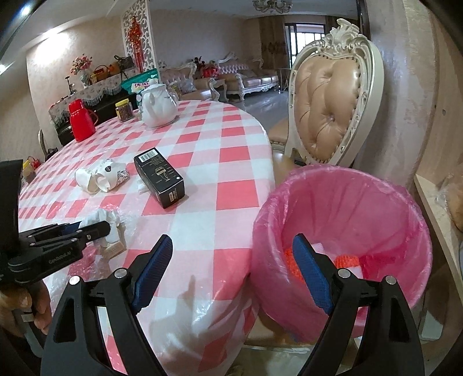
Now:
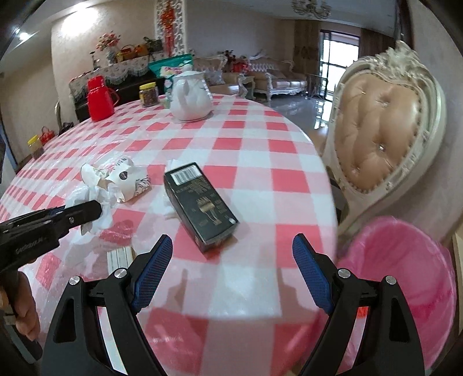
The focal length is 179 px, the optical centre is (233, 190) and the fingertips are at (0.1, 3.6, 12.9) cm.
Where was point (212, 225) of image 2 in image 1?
[164, 181]
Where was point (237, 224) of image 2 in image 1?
[183, 181]
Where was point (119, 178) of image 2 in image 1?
[105, 171]
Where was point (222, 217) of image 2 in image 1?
[171, 176]
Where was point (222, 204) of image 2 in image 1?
[172, 169]
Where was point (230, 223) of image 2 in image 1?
[177, 179]
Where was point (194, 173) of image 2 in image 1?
[153, 154]
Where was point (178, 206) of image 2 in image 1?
[144, 176]
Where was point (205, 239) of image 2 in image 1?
[160, 191]
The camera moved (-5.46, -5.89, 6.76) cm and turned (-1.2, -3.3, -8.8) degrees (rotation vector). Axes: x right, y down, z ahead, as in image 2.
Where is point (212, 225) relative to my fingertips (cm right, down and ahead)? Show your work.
Same point in image 1: (164, 181)
Lens distortion: small
Without the rotation = (164, 181) rotated by (1.2, 3.3, 8.8) degrees = (178, 168)
Shift in y = 168 - 225 = -57 px
Pixels from centre = 168 - 190 = -22 px
Depth = (focal length * move down - pixels from centre * move ahead) / shift = (179 * (-5.89) - (-22) * 6.76) / (-57) = (-1054.31 - (-148.72)) / (-57) = -905.59 / (-57) = 15.9 cm
Right of the camera = (x - centre x) * depth / focal length = (212 - 233) * 15.9 / 179 = -1.9 cm
Down from the camera = (y - centre y) * depth / focal length = (225 - 190) * 15.9 / 179 = 3.1 cm
Offset = (right, down, depth) - fingertips = (-1.9, 3.1, 15.9) - (0.1, 3.6, 12.9) = (-2.0, -0.5, 3.0) cm
Would closing now pinch that exact spot? no
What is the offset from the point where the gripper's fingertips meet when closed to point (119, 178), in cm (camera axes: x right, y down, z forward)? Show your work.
Same point in image 1: (105, 171)
Lens distortion: too large to triangulate
Estimated depth: about 20.9 cm
Right of the camera: about -15.6 cm
Down from the camera: about -1.7 cm
Offset = (right, down, depth) - fingertips = (-15.6, -1.7, 20.9) - (0.1, 3.6, 12.9) = (-15.7, -5.3, 8.0) cm
Would closing now pinch that exact spot? no
